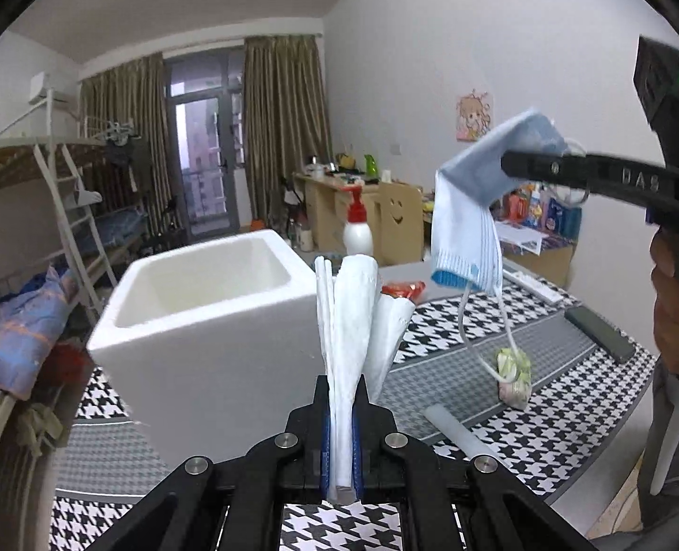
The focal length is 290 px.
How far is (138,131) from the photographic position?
8.709 feet

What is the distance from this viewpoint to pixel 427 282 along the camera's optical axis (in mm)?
557

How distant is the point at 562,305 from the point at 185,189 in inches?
158.42

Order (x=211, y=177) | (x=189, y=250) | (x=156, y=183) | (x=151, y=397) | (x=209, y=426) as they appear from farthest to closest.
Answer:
(x=211, y=177) > (x=156, y=183) > (x=189, y=250) > (x=209, y=426) > (x=151, y=397)

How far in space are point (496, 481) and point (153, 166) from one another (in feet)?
13.053

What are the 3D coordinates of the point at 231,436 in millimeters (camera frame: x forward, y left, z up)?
(203, 91, -132)

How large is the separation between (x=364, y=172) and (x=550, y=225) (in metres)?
2.163

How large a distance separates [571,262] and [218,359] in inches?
55.00

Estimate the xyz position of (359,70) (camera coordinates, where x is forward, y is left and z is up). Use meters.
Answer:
(2.458, -0.200, 2.140)

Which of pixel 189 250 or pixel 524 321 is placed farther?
pixel 524 321

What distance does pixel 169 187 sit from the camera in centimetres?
314.2

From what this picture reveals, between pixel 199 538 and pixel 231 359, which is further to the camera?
pixel 231 359

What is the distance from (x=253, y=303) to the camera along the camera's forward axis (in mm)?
175

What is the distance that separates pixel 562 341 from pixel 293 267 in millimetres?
435

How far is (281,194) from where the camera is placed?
3.293 m

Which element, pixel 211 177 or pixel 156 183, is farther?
pixel 211 177

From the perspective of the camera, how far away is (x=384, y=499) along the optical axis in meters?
0.058

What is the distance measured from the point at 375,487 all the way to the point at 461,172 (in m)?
0.188

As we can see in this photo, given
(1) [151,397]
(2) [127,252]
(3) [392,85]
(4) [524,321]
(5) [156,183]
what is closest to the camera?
(1) [151,397]

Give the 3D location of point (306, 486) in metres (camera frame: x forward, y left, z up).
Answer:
(0.057, 0.008, -0.051)

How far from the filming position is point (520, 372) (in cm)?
27.3

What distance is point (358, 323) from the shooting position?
121 mm

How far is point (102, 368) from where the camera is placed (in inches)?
5.40
